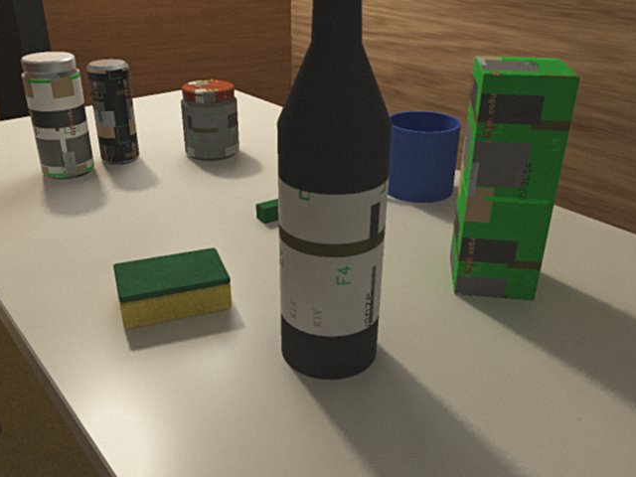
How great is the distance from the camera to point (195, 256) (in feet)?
1.833

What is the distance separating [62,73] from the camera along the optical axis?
74.8cm

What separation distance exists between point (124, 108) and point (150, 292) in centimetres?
40.3

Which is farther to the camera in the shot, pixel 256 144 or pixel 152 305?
pixel 256 144

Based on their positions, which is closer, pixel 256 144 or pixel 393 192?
pixel 393 192

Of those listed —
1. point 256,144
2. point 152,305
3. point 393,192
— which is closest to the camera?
point 152,305

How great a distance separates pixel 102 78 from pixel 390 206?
404 millimetres

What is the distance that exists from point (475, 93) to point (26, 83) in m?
0.542

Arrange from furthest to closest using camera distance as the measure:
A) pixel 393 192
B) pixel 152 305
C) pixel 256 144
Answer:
pixel 256 144 > pixel 393 192 > pixel 152 305

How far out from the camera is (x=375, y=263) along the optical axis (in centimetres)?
43.2

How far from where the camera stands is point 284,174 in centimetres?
40.5

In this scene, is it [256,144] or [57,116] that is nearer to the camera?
[57,116]

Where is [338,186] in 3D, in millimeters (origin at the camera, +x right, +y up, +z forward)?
(13, 33, 390)

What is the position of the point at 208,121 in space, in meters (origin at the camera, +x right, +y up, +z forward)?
(-0.149, 0.158, 0.837)

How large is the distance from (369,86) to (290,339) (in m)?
0.194

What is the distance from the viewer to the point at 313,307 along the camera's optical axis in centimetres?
43.4

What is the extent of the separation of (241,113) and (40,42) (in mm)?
1514

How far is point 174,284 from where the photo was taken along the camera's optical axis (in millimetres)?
516

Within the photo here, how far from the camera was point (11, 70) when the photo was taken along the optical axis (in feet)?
7.808

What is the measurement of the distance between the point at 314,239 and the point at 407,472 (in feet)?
0.517

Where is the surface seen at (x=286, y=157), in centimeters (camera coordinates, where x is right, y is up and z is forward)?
(-2.0, 5.2, 39.7)

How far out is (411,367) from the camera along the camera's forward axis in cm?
47.6

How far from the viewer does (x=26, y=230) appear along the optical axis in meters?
0.673
